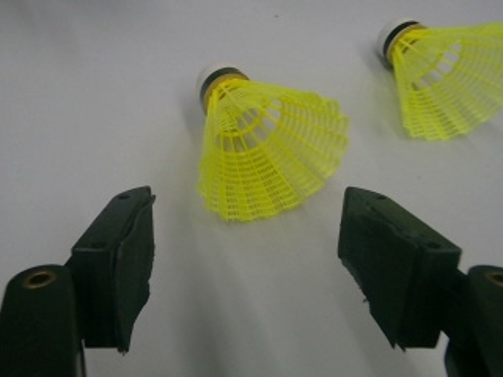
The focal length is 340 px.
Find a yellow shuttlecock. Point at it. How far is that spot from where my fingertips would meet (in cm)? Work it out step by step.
Where the fingertips would meet: at (244, 208), depth ≈ 11.2 cm
Yellow shuttlecock: at (462, 66), depth ≈ 18.8 cm
Ahead = object depth - fingertip depth = 18.8 - 11.2 = 7.6 cm
Right of the fingertips ≈ 12.7 cm
Down from the fingertips ≈ -7.4 cm
Straight-line distance = √(ahead² + right² + down²) = √(7.6² + 12.7² + (-7.4)²) = 16.5 cm
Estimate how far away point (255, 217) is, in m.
0.157
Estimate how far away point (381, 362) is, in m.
0.134
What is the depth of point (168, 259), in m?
0.144
